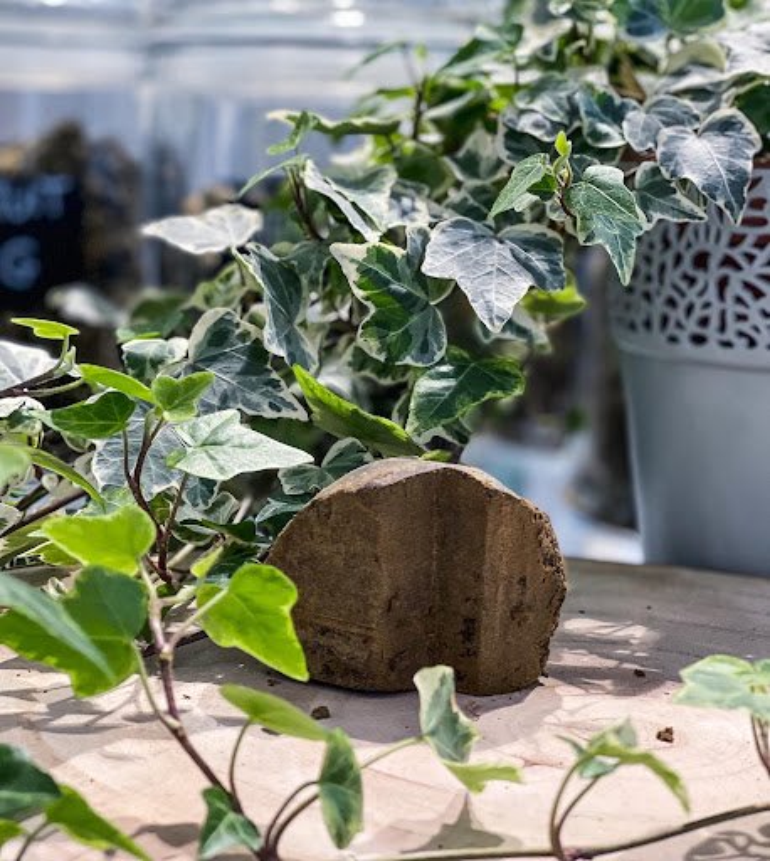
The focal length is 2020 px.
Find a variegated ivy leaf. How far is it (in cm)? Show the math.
Pixel: (495, 264)
Endpoints: (426, 256), (564, 273)
Size in the image = √((564 − 426)² + (273 − 256)²) = 139 px
Physical size ≈ 4.2 cm
Distance from the camera = focal length × physical size / size in the image = 2020 × 4.2 / 139 = 61.0 cm
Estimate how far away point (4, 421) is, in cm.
59.7
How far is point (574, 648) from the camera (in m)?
0.613
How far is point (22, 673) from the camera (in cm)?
57.8
